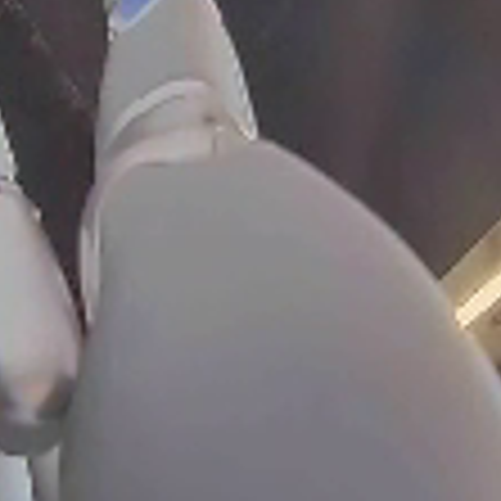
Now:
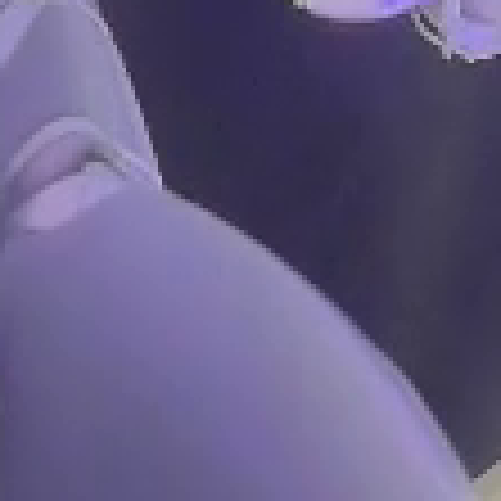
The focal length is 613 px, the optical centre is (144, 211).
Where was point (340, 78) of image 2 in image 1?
out of view
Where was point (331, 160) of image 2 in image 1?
out of view
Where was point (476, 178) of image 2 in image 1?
out of view
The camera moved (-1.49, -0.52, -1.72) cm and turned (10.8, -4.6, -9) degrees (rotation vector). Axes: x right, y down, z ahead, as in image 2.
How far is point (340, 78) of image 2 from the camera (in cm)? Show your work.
Same point in image 1: out of view, so can't triangulate
Estimated depth ≈ 89.5 cm
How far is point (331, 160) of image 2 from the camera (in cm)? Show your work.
Same point in image 1: out of view, so can't triangulate
Estimated depth ≈ 93.9 cm
